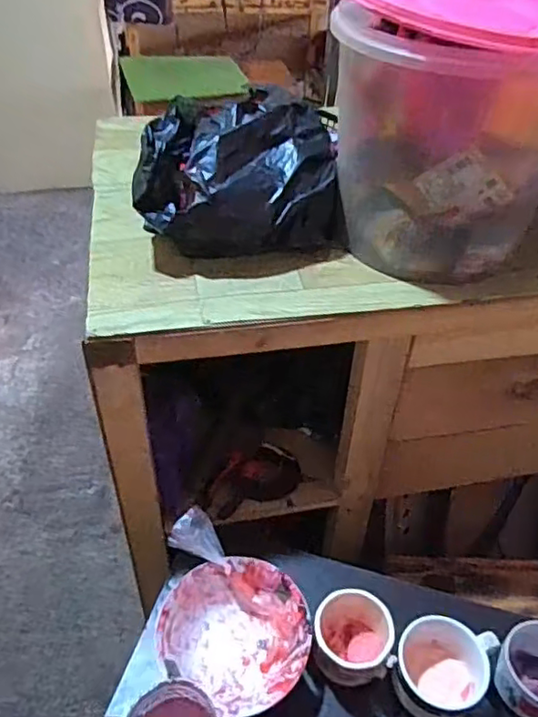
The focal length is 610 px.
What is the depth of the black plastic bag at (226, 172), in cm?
68.1
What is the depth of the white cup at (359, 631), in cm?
62.9
